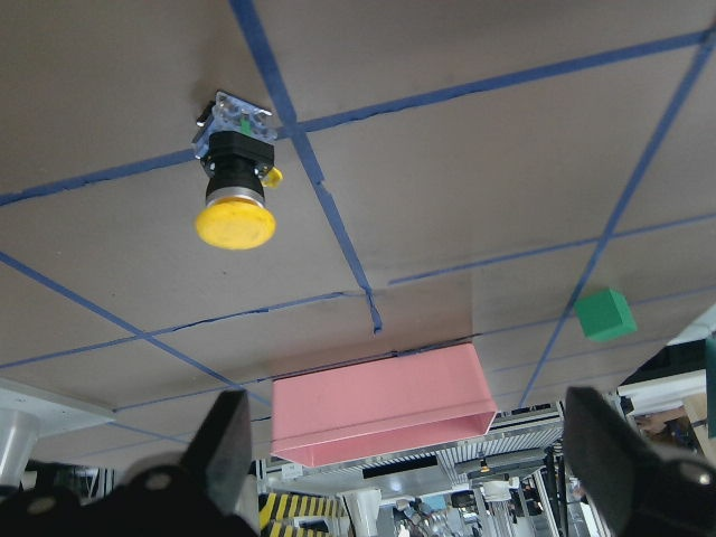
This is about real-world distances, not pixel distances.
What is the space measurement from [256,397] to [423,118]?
0.641m

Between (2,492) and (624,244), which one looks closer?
(624,244)

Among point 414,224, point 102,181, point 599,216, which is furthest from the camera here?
point 599,216

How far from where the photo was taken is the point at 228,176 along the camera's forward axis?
258mm

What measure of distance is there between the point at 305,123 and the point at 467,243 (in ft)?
0.708

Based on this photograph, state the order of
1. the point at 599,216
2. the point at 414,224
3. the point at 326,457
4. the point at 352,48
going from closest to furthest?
the point at 352,48 → the point at 414,224 → the point at 599,216 → the point at 326,457

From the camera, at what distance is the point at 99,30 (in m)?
0.231

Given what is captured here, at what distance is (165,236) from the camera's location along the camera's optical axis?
388mm

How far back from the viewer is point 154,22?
0.232 metres

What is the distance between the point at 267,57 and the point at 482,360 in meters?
0.681

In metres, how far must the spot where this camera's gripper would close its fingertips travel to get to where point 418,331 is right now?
0.516

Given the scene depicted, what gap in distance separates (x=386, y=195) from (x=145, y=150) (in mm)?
163

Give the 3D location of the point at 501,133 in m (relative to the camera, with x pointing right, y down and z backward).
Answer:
(0.087, -0.086, -0.336)

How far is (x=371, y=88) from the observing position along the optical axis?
0.937ft

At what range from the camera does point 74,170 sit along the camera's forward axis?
31.1 centimetres

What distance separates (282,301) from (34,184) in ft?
0.833

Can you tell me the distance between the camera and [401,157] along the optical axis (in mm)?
344

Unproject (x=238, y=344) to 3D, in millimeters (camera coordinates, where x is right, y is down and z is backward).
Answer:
(-150, 90, -613)

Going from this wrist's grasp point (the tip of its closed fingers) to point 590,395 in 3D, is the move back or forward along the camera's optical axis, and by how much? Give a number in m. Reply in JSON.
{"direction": "back", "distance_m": 0.027}

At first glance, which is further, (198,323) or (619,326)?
(619,326)

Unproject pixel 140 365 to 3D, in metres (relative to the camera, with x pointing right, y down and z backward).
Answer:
(-0.272, 0.118, -0.627)

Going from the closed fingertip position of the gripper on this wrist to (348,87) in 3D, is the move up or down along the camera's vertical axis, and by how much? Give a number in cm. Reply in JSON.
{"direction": "up", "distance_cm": 13.5}

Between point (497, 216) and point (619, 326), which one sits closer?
point (497, 216)

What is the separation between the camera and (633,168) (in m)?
0.395

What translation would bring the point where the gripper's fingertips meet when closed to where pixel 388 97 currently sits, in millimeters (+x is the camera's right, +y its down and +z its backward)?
(1, -134, -135)

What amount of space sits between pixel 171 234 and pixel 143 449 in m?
0.832

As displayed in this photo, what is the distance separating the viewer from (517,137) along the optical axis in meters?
0.342
